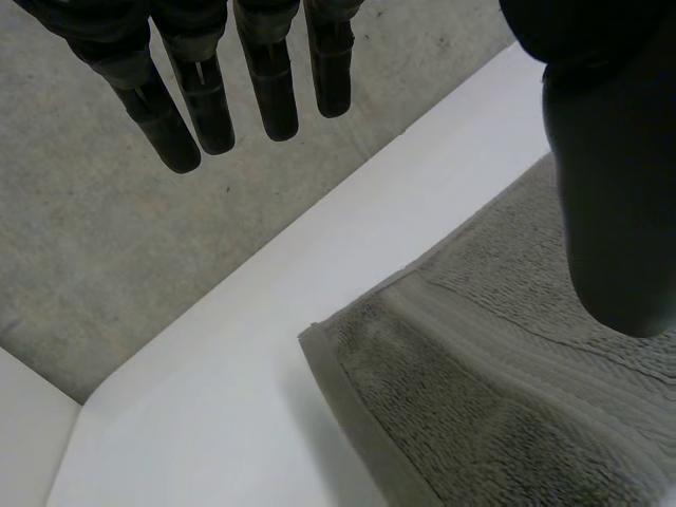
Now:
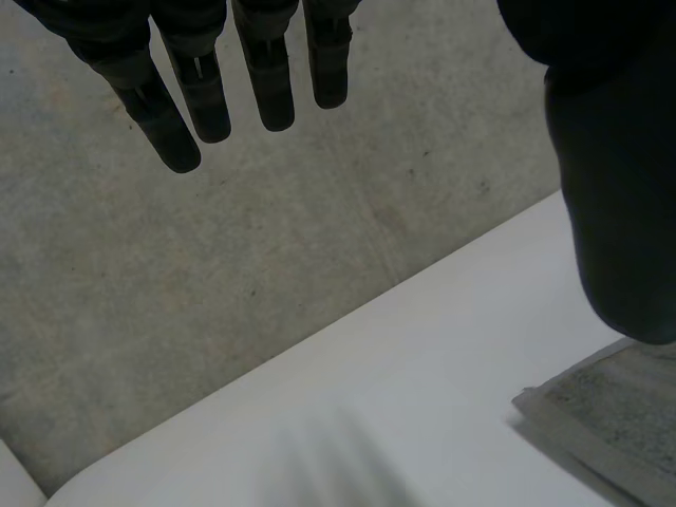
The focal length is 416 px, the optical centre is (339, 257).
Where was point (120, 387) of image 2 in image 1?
[120, 299]
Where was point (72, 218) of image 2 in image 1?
[20, 138]
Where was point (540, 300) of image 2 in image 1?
[506, 136]
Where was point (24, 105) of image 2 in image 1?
out of view
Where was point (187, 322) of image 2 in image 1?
[169, 228]
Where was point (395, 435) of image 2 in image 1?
[382, 274]
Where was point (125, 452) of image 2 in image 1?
[140, 355]
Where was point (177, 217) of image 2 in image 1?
[132, 121]
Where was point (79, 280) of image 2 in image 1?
[48, 202]
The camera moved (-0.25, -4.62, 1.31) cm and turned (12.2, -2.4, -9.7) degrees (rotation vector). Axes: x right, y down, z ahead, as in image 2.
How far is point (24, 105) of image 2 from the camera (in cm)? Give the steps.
In image 1: out of view, so can't triangulate
Depth by eye ≈ 50.8 cm
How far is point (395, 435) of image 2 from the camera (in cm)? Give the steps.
In image 1: (382, 274)
Lens distortion: small
Corrected for the turn = (382, 274) rotated by (-12.2, 2.4, 9.7) degrees = (390, 374)
Shift in y = 374 - 435 = -61 px
Pixels from centre = 374 - 257 = 117 px
Depth = (focal length * move down - pixels from centre * move ahead) / shift = (416 * (-4.62) - 117 * 1.31) / (-61) = (-1921.92 - 153.27) / (-61) = -2075.19 / (-61) = 34.0 cm
